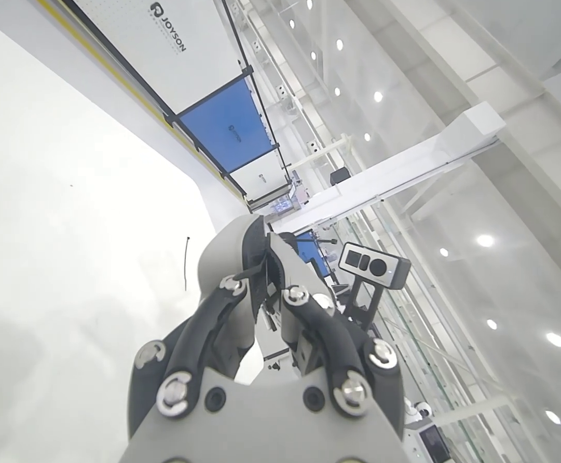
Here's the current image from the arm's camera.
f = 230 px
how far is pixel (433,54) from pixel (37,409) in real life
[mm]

4383

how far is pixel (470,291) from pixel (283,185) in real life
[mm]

3365

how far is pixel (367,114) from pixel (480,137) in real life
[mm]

1981

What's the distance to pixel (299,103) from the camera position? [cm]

468.9

